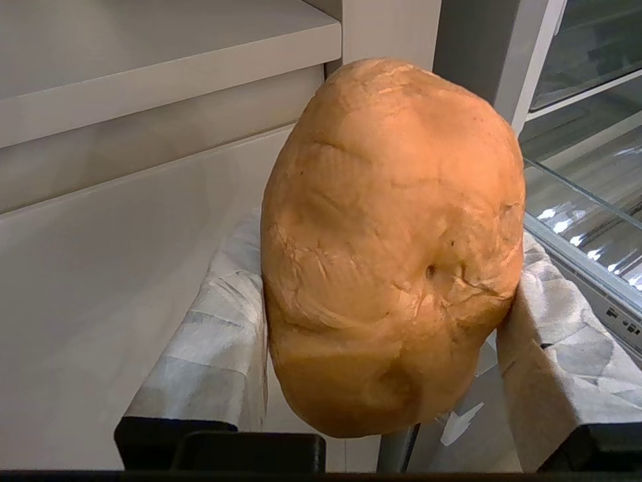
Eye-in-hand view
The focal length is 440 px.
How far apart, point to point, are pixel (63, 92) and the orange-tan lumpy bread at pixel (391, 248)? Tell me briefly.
Close to 16.2 centimetres.
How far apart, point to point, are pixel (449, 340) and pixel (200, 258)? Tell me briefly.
Close to 18.9 centimetres.
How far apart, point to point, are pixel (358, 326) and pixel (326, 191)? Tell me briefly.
Close to 3.4 centimetres.
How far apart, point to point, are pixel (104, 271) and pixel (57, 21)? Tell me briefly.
Close to 12.6 centimetres.
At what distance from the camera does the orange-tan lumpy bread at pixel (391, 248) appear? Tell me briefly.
It's about 10.2 centimetres away.
